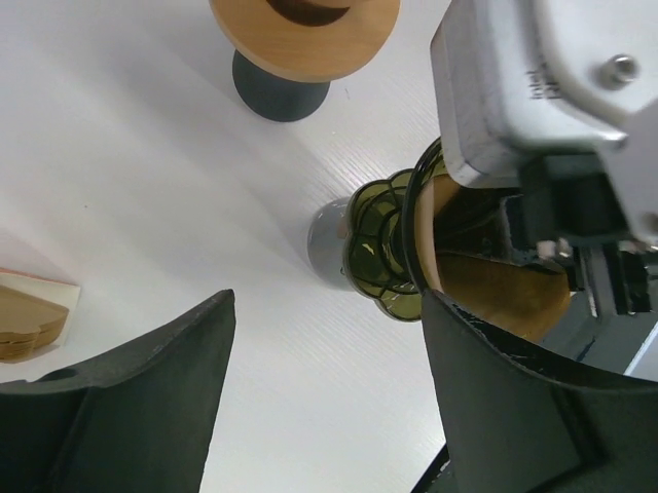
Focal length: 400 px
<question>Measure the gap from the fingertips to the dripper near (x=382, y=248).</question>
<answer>Something like 8.4 cm.</answer>
